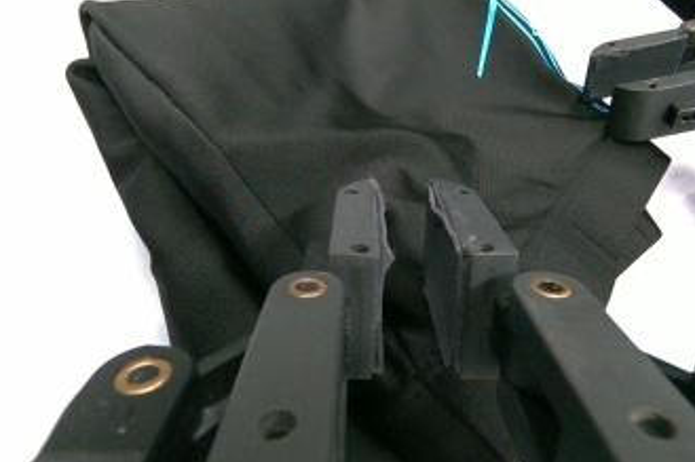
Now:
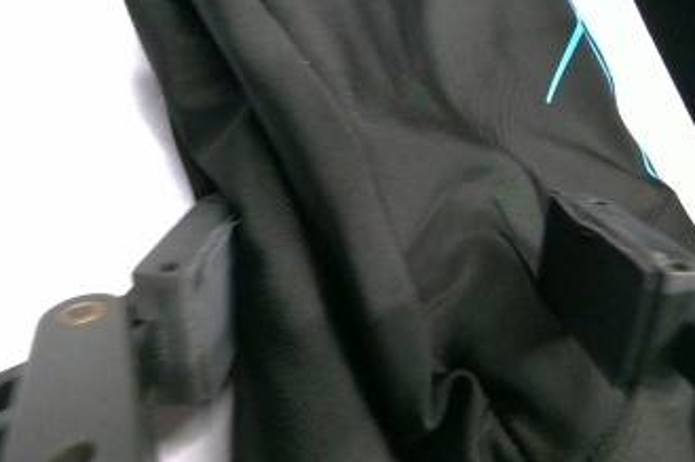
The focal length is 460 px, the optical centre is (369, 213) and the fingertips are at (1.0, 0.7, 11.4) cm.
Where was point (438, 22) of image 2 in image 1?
[357, 39]
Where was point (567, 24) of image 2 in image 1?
[481, 4]
